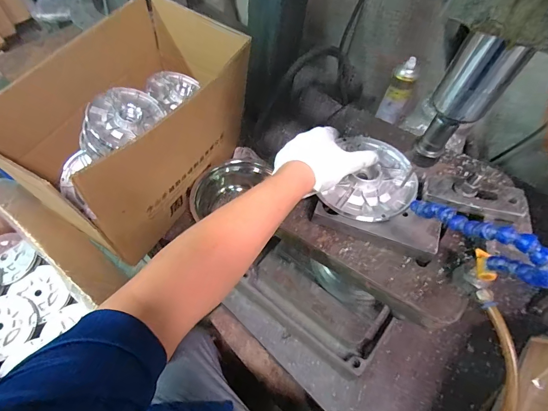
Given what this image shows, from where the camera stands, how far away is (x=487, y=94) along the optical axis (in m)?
0.32

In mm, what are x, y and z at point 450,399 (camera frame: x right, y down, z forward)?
(324, 361, 635)

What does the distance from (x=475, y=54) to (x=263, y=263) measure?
0.49 meters

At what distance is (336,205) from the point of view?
0.44m

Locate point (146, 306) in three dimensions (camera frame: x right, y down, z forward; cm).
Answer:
(-11.8, 9.4, 29.5)

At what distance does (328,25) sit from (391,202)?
963mm

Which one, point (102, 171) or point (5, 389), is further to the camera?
point (102, 171)

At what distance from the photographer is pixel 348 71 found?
1.00 metres

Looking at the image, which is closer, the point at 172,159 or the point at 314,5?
the point at 172,159

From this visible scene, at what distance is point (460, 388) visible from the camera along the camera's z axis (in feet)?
2.13

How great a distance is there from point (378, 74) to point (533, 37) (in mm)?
1034

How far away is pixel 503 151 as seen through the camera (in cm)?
106.9

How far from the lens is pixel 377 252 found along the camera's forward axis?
43.9 cm

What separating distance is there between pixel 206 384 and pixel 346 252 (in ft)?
1.26

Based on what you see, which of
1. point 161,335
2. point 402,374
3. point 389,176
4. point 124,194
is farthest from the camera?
point 402,374

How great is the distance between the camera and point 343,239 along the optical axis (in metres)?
0.45

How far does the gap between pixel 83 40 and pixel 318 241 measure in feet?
1.92

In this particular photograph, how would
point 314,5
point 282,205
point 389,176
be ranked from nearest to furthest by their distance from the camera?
point 282,205 < point 389,176 < point 314,5

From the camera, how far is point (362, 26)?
45.61 inches

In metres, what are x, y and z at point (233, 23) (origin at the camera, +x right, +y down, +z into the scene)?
(-0.175, -0.756, 1.438)

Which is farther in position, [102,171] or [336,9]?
[336,9]

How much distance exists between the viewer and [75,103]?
0.68 meters

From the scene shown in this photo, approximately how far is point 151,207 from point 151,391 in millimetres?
455
